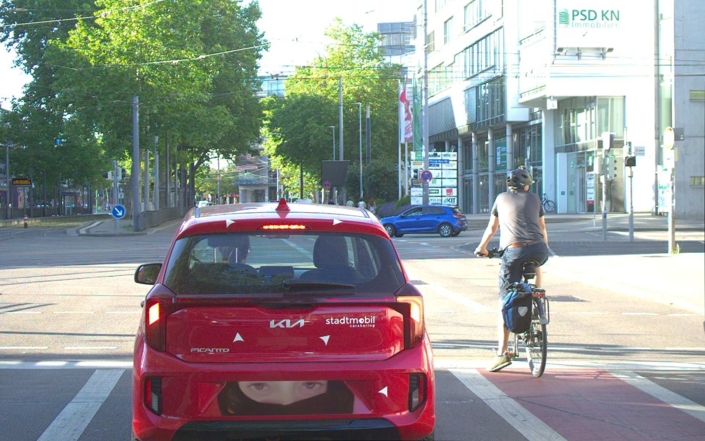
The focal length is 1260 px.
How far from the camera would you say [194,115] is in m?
65.7

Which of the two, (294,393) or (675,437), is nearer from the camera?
(294,393)

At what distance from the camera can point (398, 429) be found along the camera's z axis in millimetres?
6359

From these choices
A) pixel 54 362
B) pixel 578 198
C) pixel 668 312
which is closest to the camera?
pixel 54 362

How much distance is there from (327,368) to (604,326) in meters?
9.80

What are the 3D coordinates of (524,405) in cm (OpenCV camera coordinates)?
(131, 141, 947)

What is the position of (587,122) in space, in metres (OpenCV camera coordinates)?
(13.63, -5.35, 72.18)

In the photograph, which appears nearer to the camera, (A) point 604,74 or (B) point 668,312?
(B) point 668,312

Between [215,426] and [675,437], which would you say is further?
[675,437]

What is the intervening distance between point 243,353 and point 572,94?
63180mm

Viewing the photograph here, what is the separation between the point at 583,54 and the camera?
6785 centimetres

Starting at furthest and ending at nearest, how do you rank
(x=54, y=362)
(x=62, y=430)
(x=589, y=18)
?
(x=589, y=18) → (x=54, y=362) → (x=62, y=430)

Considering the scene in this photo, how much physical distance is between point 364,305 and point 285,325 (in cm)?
41

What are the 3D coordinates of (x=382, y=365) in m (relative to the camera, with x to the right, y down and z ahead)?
(0.16, 0.75, 6.38)

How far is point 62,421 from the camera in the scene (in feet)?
27.9

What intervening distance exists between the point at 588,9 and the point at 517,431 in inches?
2418

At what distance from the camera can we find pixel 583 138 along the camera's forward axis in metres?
73.1

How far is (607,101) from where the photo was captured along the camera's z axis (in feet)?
225

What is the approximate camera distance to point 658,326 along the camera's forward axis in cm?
1566

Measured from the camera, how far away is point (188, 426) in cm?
631

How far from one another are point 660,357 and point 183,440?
7.29 metres

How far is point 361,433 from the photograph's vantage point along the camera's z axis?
20.6ft

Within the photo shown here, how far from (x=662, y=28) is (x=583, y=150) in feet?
28.2
